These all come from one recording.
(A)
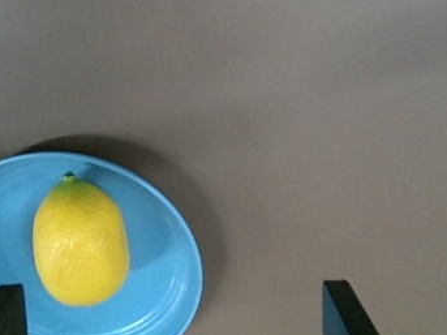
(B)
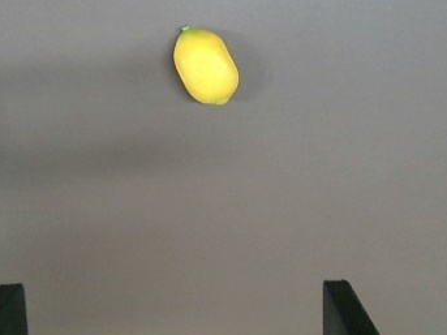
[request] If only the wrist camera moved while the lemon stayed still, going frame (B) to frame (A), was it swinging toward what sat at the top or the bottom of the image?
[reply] the top
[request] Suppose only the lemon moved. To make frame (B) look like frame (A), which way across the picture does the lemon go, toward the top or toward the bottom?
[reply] toward the bottom
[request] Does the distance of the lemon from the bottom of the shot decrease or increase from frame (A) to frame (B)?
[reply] increase
